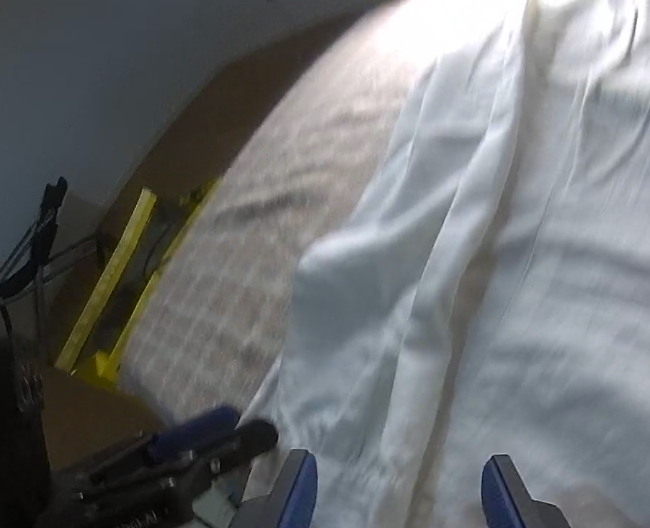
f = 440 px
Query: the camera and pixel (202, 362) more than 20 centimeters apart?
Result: yes
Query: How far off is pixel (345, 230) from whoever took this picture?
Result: 28.4 centimeters
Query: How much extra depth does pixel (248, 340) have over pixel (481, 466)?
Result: 14.7 centimeters
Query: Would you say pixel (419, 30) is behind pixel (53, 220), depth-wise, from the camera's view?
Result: no
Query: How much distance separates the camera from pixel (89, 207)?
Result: 225.3 centimeters
